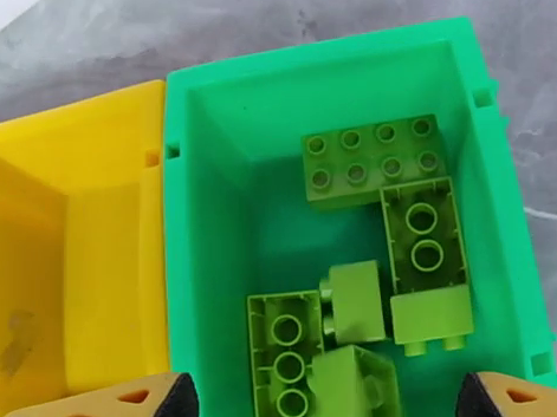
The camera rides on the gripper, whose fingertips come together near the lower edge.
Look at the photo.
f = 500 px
[request] In a straight line, how far is the dozen light-green bricks from the fingertips?
[reply] 139 mm
[request] How far in the gripper's pointing direction does the yellow bin @ (63, 239) lie beyond the fingertips?
[reply] 148 mm
[request] What is the lateral distance, with direction, from the gripper tips to the yellow bin @ (63, 239)?
[reply] Left: 151 mm
[request] is the green bin @ (215, 143) more right than the gripper fingers
[reply] Nope
[request] gripper pushed 300 mm where it points... still short of the green bin @ (215, 143)?
[reply] Nope
